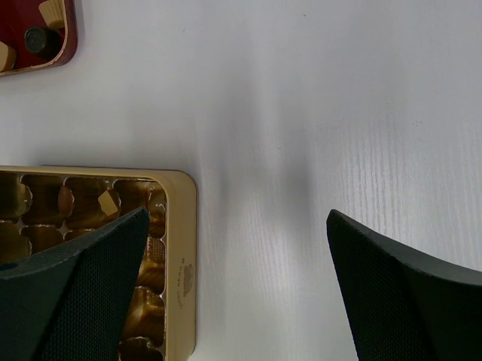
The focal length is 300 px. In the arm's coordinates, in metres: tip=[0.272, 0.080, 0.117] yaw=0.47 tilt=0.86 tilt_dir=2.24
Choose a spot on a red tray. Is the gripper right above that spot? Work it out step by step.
Red tray: at (19, 14)
Spot straight below the gripper: (265, 197)
Error right in the image ≈ -0.238 m
Error up in the image ≈ 0.171 m
Image right, in the arm's axes = (cos(yaw), sin(yaw)) = (cos(0.47), sin(0.47)) = (0.892, 0.453)
Image up, in the arm's axes = (-sin(yaw), cos(yaw)) = (-0.453, 0.892)
Move = error right · image right + error up · image up = -0.238 · (0.892, 0.453) + 0.171 · (-0.453, 0.892) = (-0.290, 0.045) m
Target = tip + move = (0.272, 0.080) + (-0.290, 0.045) = (-0.018, 0.125) m
Distance to move = √((-0.290)² + 0.045²) = 0.293 m
Lined up (within 0.02 m)? 0.293 ≥ 0.02, so no
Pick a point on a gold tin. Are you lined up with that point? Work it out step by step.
Gold tin: at (50, 204)
Spot straight below the gripper: (265, 197)
Error right in the image ≈ -0.187 m
Error up in the image ≈ -0.009 m
Image right, in the arm's axes = (cos(yaw), sin(yaw)) = (cos(0.47), sin(0.47)) = (0.892, 0.453)
Image up, in the arm's axes = (-sin(yaw), cos(yaw)) = (-0.453, 0.892)
Move = error right · image right + error up · image up = -0.187 · (0.892, 0.453) + (-0.009) · (-0.453, 0.892) = (-0.163, -0.093) m
Target = tip + move = (0.272, 0.080) + (-0.163, -0.093) = (0.109, -0.013) m
Distance to move = √((-0.163)² + (-0.093)²) = 0.188 m
Lined up (within 0.02 m)? 0.188 ≥ 0.02, so no
